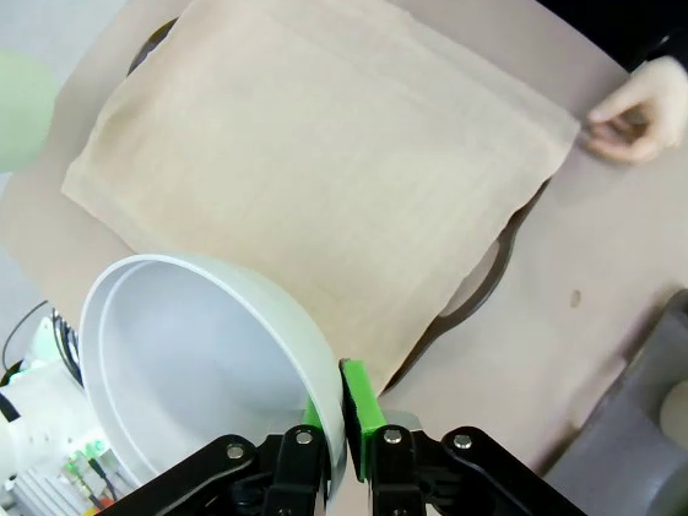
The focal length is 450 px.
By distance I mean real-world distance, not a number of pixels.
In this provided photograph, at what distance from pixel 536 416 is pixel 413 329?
0.155 m

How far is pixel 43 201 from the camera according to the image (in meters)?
0.446

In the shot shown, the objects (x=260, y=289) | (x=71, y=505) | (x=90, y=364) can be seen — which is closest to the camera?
(x=260, y=289)

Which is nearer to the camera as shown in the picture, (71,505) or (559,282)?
(559,282)

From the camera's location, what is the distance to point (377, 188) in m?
0.397

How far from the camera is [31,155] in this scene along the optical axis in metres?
0.194

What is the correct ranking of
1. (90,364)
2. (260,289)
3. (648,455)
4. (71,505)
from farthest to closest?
1. (71,505)
2. (648,455)
3. (90,364)
4. (260,289)

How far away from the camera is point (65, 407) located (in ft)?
1.615

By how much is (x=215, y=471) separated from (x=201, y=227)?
1.138 feet

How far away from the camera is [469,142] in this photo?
0.386 m

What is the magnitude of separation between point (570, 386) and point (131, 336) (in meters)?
0.389

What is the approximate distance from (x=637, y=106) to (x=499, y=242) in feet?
0.609

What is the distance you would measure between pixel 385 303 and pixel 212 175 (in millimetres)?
205

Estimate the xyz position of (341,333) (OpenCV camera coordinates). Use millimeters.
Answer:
(-2, 68, 394)

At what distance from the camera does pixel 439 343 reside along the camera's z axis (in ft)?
1.305

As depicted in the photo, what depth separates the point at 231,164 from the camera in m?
0.414

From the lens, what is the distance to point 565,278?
15.21 inches

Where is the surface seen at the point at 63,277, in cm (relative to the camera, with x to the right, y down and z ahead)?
(-32.2, 2.1, 44.1)

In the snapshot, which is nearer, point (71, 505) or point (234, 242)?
point (234, 242)

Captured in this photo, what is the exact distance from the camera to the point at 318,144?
406 mm

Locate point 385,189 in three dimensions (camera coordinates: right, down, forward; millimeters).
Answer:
(37, -62, 396)

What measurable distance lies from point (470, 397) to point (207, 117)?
375mm

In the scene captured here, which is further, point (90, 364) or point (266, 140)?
point (266, 140)
